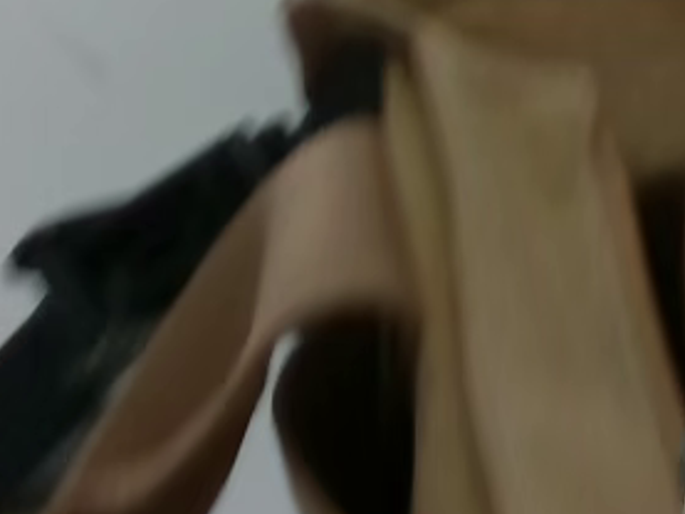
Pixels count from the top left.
**Determine the distance from point (45, 132) to point (208, 30). In centimetres, please. A rough figure will do. Tell me briefly.**
Straight-line distance, point (45, 132) to point (208, 30): 14 cm.

**What's the camera's distance to point (23, 102)? In centimetres, please. A rough figure will do. Tell me briefly.**
The depth of point (23, 102) is 96 cm.

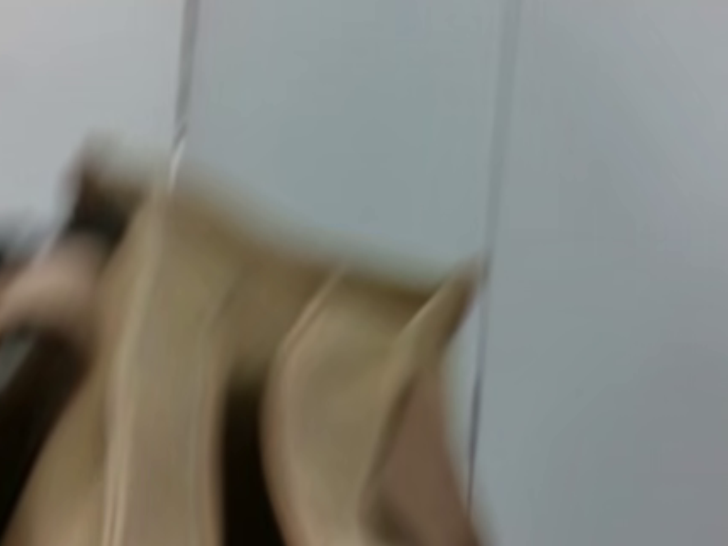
**Determine the distance from point (582, 177) to the pale panelled wall at (703, 238). In centimetres, please. A rough figure will do. Tell me briefly.**
Straight-line distance, point (582, 177) to the pale panelled wall at (703, 238): 10 cm.

**What's the camera's distance to point (90, 148)? In centimetres, please. A rough figure will do. Tell me briefly.**
The depth of point (90, 148) is 100 cm.

